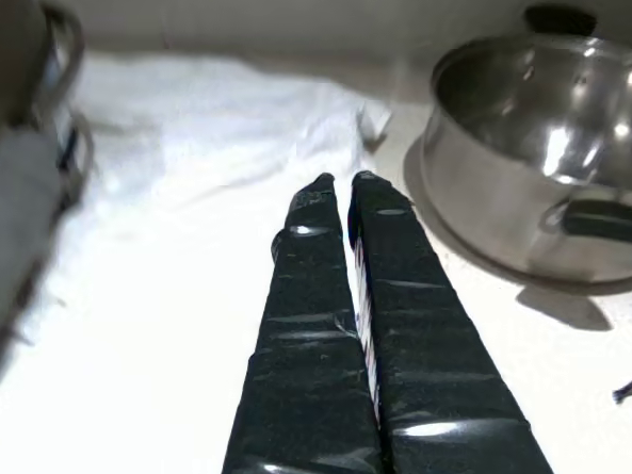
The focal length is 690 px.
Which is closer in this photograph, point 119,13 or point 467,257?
point 467,257

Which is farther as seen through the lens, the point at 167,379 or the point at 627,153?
the point at 627,153

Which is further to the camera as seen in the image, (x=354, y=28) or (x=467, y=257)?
(x=354, y=28)

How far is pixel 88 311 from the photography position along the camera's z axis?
479mm

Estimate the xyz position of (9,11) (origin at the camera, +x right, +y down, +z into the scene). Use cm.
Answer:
(-18.8, -13.8, 40.9)

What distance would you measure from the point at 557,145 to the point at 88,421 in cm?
46.3

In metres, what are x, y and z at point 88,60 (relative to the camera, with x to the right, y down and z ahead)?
(-0.255, -0.197, 0.752)

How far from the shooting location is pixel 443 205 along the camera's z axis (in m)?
0.56

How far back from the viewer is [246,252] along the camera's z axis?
21.32 inches

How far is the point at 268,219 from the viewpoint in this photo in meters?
0.58

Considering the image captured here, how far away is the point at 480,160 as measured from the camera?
0.51m

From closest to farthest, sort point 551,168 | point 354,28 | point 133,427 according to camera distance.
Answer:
point 133,427
point 551,168
point 354,28

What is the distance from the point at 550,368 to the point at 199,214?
0.984ft

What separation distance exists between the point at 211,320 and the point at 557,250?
259mm

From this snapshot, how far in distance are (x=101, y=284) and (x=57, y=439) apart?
0.12 meters

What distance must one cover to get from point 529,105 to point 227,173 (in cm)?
28.6

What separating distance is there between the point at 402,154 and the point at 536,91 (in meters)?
0.14

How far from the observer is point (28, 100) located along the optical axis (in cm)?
41.5

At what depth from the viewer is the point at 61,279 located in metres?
0.50

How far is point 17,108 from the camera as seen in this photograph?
40.2 cm

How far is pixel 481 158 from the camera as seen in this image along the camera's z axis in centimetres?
50.3

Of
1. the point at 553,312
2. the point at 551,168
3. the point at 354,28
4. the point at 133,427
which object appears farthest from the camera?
the point at 354,28

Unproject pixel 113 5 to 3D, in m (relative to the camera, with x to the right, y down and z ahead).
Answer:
(-0.233, -0.263, 0.769)
